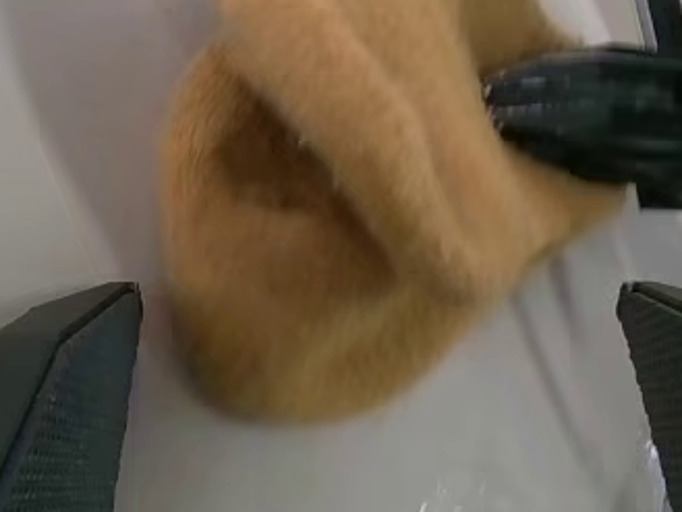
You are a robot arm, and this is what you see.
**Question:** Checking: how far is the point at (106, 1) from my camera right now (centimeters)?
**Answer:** 10.9

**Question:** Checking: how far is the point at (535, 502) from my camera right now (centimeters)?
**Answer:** 16.8

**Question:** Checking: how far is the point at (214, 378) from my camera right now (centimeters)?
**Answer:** 10.5

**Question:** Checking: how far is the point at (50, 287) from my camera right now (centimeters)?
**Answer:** 9.1

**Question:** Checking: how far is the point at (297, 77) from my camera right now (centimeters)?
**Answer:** 11.1

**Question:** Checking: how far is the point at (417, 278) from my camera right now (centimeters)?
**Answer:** 12.3

